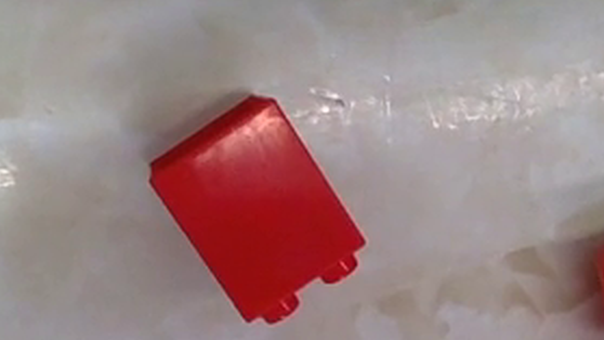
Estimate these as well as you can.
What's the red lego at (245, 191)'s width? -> Approx. 3.1 centimetres.
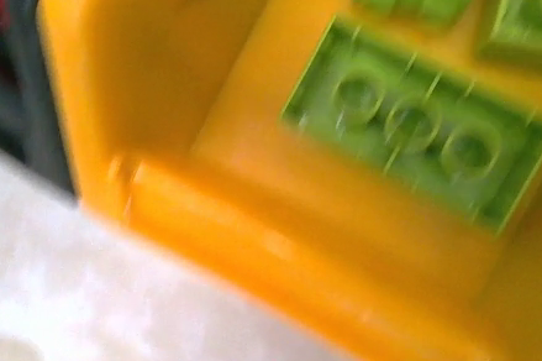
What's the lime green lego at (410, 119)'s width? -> Approx. 2.9 centimetres.
